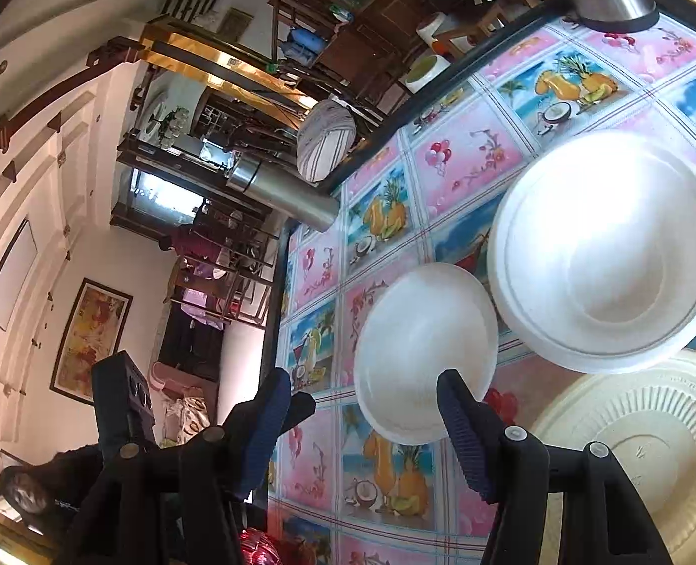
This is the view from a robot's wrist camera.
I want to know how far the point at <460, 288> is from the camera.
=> 0.20m
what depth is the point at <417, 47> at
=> 2.08m
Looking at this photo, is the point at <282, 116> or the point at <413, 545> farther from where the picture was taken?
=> the point at <282, 116>
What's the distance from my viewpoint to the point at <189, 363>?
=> 3.62m
